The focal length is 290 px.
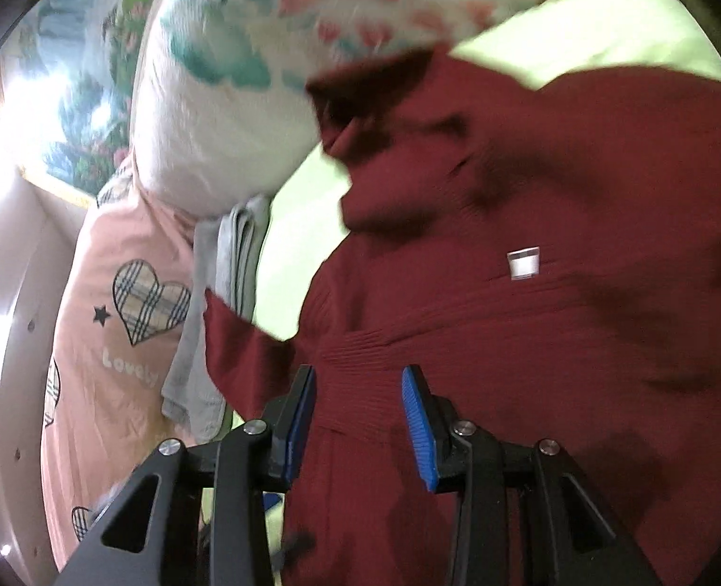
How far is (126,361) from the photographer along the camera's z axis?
1.494ft

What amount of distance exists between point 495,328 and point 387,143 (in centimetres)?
20.4

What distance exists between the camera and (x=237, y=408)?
14.95 inches

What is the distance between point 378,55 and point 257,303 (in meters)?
0.410

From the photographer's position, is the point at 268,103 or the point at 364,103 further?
the point at 268,103

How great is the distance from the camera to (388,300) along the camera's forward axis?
0.222 meters

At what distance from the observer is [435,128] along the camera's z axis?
205mm

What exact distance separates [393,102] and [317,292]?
216 mm

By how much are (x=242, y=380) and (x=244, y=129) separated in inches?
15.27

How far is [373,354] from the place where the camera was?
208 millimetres

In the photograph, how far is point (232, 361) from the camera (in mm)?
434

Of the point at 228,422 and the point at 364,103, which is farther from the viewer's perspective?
the point at 228,422

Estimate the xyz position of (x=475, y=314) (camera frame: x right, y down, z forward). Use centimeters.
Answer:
(6.8, 1.2, 16.1)

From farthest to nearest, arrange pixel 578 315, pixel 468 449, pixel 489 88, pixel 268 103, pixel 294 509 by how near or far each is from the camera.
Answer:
pixel 268 103, pixel 294 509, pixel 489 88, pixel 578 315, pixel 468 449

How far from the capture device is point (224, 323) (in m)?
0.448

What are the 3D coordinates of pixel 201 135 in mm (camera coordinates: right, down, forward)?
(-263, -264, 380)

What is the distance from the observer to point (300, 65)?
27.5 centimetres
